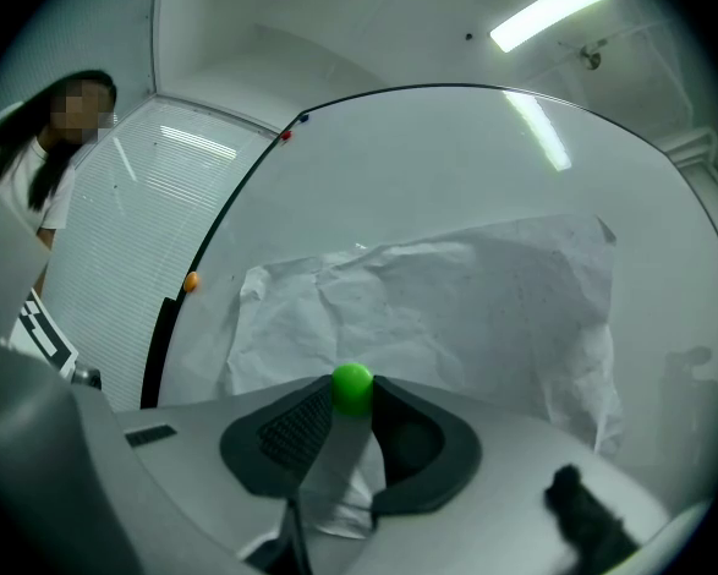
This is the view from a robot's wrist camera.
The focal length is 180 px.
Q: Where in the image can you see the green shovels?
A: not in view
